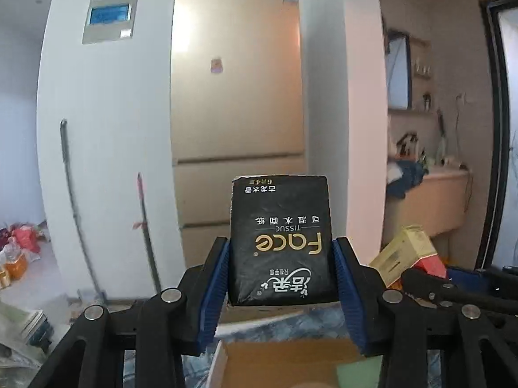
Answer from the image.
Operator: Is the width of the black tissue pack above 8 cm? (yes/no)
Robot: No.
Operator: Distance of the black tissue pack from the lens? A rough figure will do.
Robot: Approximately 12 cm.
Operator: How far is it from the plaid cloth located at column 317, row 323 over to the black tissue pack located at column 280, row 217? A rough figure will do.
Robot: Approximately 40 cm.
